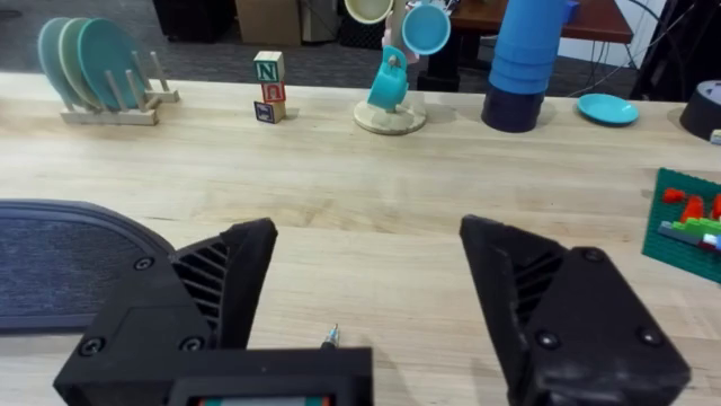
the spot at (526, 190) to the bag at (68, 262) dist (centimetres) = 42.3
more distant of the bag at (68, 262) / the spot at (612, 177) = spot at (612, 177)
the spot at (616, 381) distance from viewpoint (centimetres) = 9.6
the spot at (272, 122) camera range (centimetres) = 55.5
